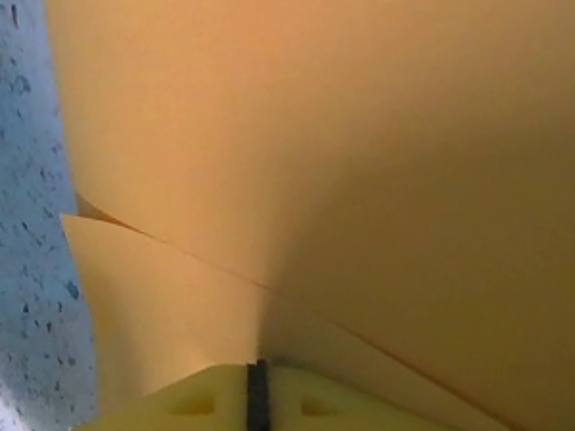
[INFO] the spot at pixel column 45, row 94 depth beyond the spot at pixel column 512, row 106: 5.7 centimeters
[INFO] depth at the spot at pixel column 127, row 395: 12.8 centimeters
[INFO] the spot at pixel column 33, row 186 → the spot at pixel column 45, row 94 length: 2.0 centimeters
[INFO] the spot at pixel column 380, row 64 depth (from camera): 7.0 centimeters
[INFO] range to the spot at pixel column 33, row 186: 13.2 centimeters
